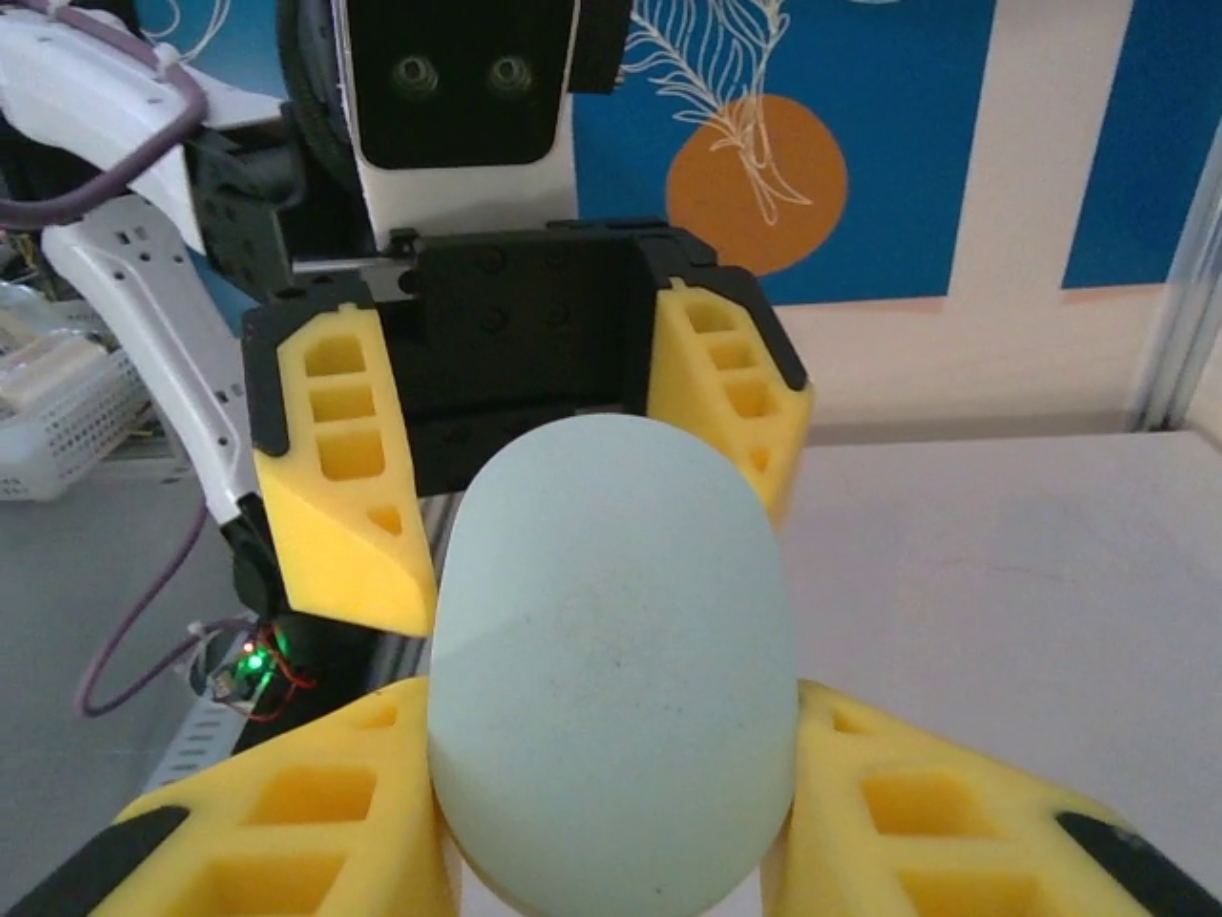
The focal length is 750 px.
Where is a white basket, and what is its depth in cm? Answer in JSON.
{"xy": [73, 428], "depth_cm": 75.8}
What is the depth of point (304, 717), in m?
0.493
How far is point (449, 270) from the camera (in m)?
0.170
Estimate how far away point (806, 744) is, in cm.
7.5
